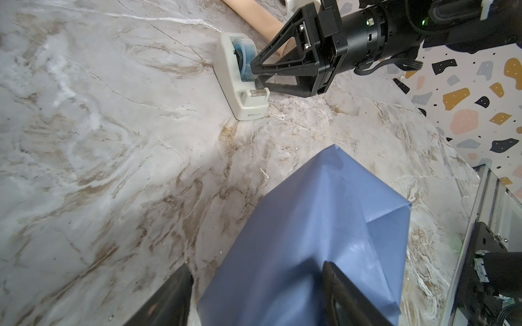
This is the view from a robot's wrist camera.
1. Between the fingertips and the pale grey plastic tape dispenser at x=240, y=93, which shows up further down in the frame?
the fingertips
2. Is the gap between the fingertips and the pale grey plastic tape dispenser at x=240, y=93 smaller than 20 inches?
yes
